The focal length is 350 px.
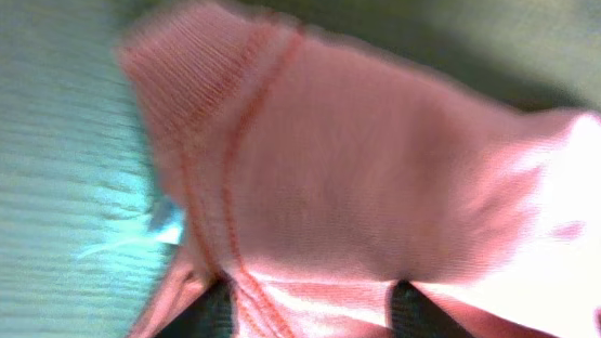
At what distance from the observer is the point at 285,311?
10.7 centimetres

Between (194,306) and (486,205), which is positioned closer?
(194,306)

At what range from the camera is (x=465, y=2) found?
99mm

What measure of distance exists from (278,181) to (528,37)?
0.291 ft

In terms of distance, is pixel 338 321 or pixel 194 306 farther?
pixel 338 321

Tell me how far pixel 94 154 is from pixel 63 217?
22 millimetres

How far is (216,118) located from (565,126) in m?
0.104

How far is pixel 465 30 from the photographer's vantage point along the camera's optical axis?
0.334 ft

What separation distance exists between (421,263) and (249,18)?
0.083 metres

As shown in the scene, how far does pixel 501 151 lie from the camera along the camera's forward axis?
10.1 centimetres

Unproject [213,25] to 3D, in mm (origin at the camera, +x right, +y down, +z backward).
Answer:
(-21, -35, -88)

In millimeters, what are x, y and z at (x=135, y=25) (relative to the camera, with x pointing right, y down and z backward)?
(-41, -36, -88)

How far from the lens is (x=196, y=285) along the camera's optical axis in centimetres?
11.2

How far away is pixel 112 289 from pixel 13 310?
0.028m

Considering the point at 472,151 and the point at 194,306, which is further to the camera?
the point at 472,151

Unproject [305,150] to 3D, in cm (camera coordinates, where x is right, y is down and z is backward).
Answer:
(0.2, -0.5, -9.7)

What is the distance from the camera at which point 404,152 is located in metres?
0.100

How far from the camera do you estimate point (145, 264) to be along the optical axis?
110 millimetres

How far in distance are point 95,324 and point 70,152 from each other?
0.058 m

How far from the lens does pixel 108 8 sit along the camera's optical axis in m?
0.086

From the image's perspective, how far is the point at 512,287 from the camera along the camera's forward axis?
0.343 feet
